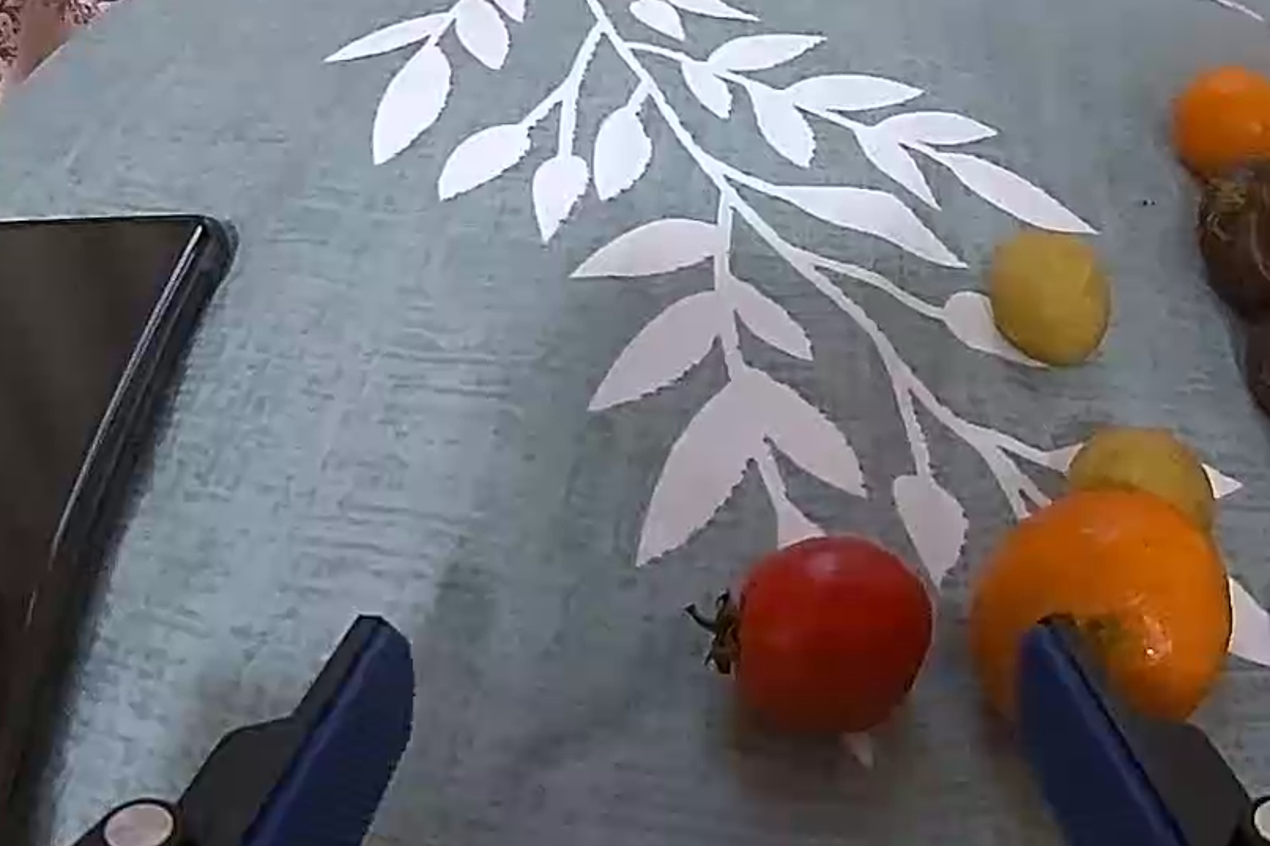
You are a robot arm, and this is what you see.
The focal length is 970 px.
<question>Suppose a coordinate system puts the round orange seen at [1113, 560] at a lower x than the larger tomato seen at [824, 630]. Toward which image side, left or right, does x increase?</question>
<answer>Left</answer>
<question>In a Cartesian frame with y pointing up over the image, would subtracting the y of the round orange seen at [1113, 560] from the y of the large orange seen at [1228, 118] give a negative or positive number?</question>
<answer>Positive</answer>
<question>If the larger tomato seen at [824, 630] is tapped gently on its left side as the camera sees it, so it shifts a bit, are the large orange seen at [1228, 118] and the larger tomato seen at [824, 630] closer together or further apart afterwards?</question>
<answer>Closer together</answer>
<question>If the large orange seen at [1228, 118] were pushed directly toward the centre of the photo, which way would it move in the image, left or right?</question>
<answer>Left</answer>
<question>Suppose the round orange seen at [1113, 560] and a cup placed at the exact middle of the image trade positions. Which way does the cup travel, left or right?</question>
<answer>Right</answer>
